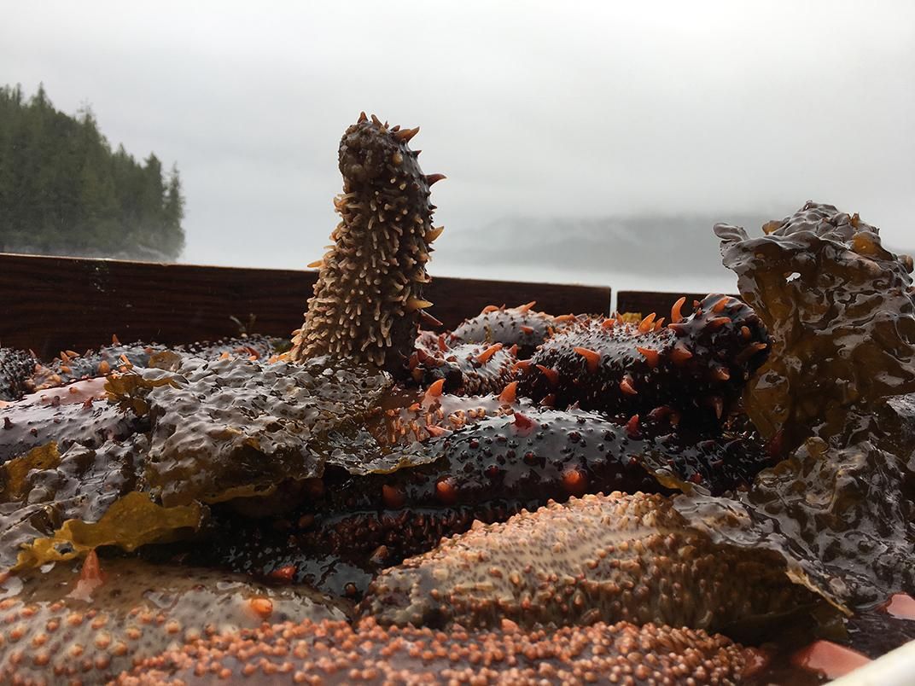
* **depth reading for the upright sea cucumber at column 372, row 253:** 26.1 inches
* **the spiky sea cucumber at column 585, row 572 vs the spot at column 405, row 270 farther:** The spot at column 405, row 270
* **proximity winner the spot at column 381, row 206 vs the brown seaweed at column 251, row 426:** The brown seaweed at column 251, row 426
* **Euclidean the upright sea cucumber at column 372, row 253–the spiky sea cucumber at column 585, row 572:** 11.9 inches
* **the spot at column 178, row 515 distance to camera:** 18.6 inches
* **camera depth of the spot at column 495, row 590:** 17.4 inches
